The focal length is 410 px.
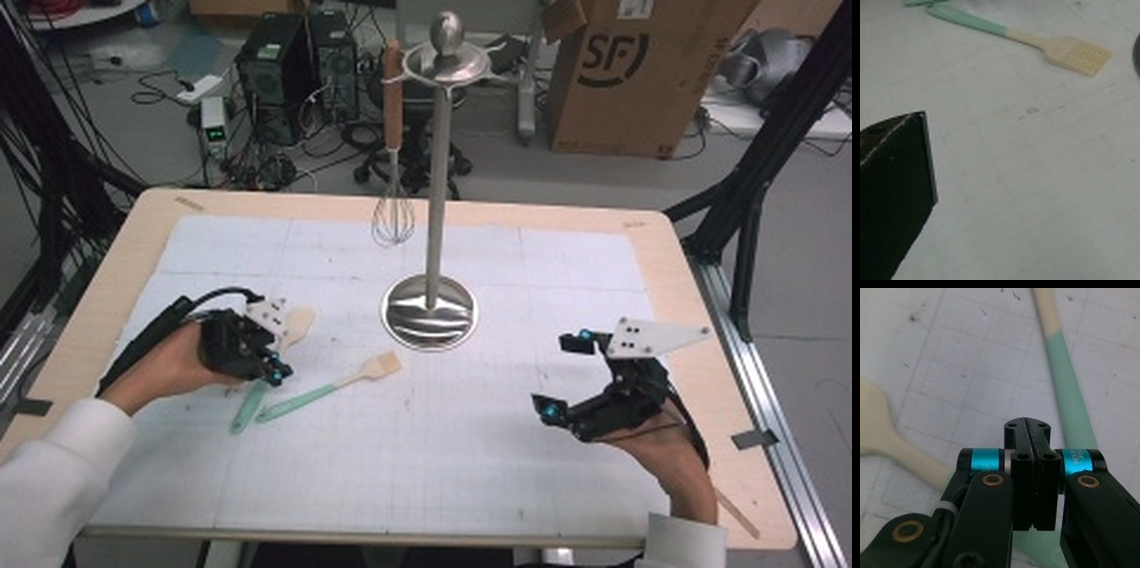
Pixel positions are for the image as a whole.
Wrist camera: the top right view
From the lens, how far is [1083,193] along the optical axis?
0.776 ft

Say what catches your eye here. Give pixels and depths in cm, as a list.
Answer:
- slotted spatula [1073,55]: 31.5 cm

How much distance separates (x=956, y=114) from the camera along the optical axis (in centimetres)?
30.7

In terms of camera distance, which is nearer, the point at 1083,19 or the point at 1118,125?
the point at 1118,125

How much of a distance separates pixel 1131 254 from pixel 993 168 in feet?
0.333

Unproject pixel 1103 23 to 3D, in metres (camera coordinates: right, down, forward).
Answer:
(0.091, -0.104, 0.345)

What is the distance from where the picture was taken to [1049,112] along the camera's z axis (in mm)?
287

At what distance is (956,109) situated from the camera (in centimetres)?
31.1

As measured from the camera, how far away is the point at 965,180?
0.265 meters

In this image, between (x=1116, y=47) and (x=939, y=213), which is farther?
(x=1116, y=47)

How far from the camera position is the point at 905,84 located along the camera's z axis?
0.343m

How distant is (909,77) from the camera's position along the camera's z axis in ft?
1.149

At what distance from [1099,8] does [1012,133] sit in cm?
16.5

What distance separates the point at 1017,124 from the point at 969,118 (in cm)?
3.7

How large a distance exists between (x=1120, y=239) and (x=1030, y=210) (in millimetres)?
54

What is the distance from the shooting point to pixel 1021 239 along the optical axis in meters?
0.228

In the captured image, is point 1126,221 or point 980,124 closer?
point 1126,221

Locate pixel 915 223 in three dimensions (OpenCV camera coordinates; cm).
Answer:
(-1.6, 1.6, 8.8)
